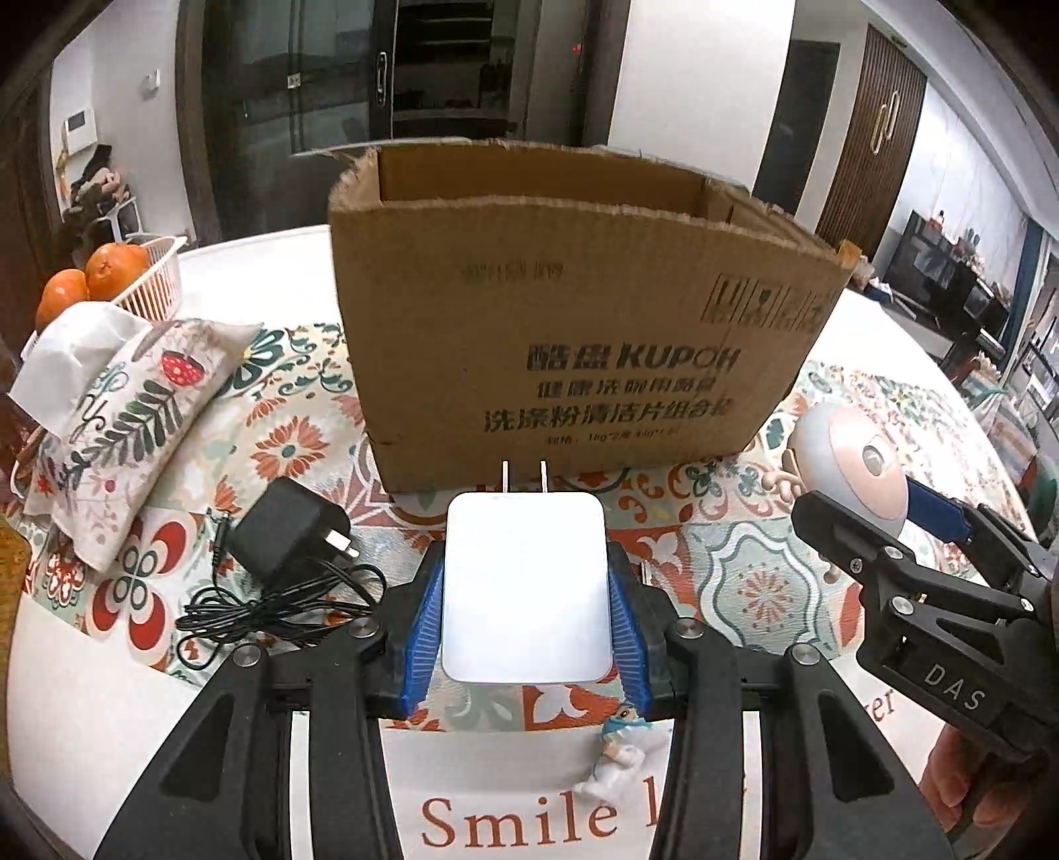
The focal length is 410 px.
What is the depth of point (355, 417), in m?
0.242
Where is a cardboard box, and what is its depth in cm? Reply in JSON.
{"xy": [571, 309], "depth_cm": 13.9}
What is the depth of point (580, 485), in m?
0.226
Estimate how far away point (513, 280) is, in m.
0.126
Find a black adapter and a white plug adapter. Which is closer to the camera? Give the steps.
Black adapter: at (292, 526), depth ≈ 15.9 cm
White plug adapter: at (523, 599), depth ≈ 10.0 cm
Depths: 10.0 < 15.9
Closer to the camera: white plug adapter
